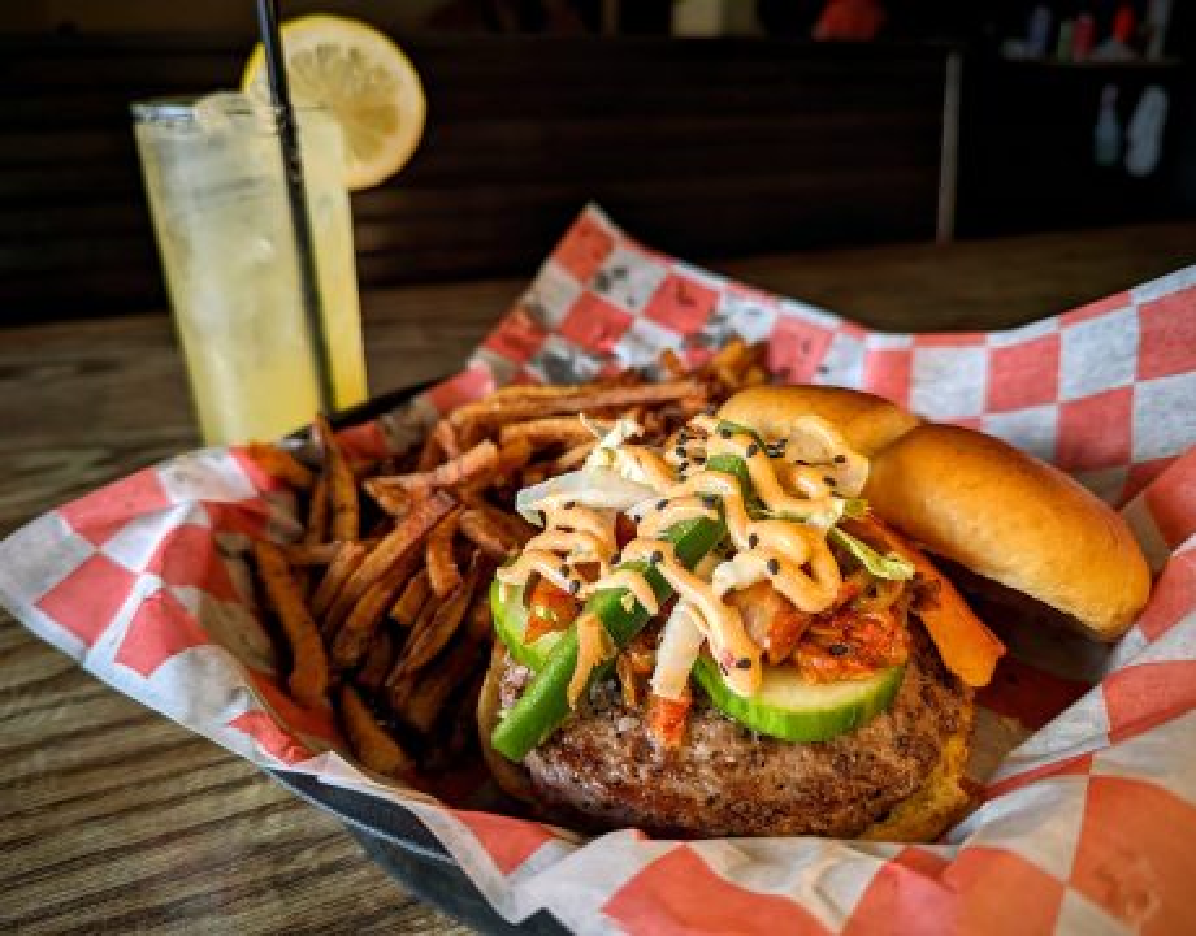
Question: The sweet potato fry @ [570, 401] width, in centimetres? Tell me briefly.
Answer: 0.8 cm wide.

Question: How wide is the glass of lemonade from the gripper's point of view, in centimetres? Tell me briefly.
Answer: About 6.8 cm.

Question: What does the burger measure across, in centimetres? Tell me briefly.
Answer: 10.6 cm

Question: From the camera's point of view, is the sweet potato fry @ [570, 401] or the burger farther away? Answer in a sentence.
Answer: The sweet potato fry is the farther one.

